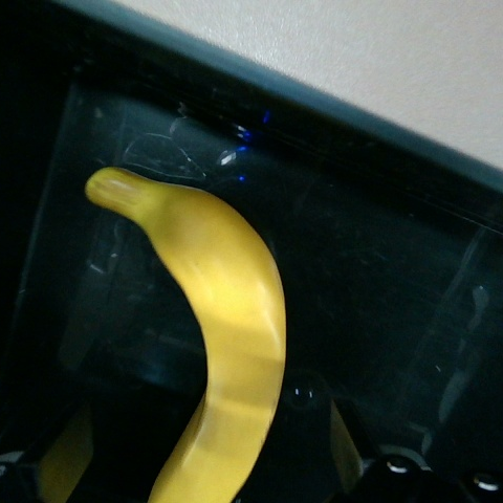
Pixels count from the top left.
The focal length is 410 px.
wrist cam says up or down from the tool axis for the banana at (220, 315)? up
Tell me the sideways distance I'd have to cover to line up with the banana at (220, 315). 0.003 metres right
